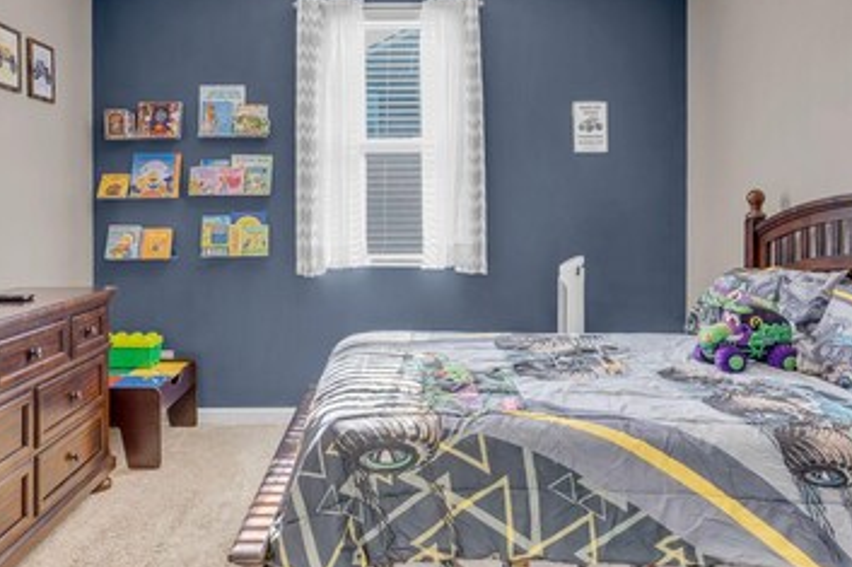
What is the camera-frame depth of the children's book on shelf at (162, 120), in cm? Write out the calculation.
Edges: (135, 120), (183, 120)
Actual size across the line of sight ≈ 27.7 cm
Apparent size = 183 - 135 = 48 px
Focal length ≈ 720 px
Depth = focal length * actual size / apparent size = 720 * 27.7 / 48 = 415.5 cm
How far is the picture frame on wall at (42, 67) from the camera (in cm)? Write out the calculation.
Edges: (41, 41), (42, 102)
Actual size across the line of sight ≈ 30.8 cm
Apparent size = sqrt((42 - 41)^2 + (102 - 41)^2) = 61 px
Depth = focal length * actual size / apparent size = 720 * 30.8 / 61 = 363.5 cm
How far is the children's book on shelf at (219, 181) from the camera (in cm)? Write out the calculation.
Edges: (187, 178), (244, 178)
Actual size across the line of sight ≈ 32.7 cm
Apparent size = 244 - 187 = 57 px
Depth = focal length * actual size / apparent size = 720 * 32.7 / 57 = 413.1 cm
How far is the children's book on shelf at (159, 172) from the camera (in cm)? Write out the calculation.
Edges: (130, 175), (181, 175)
Actual size across the line of sight ≈ 29.8 cm
Apparent size = 181 - 130 = 51 px
Depth = focal length * actual size / apparent size = 720 * 29.8 / 51 = 420.7 cm
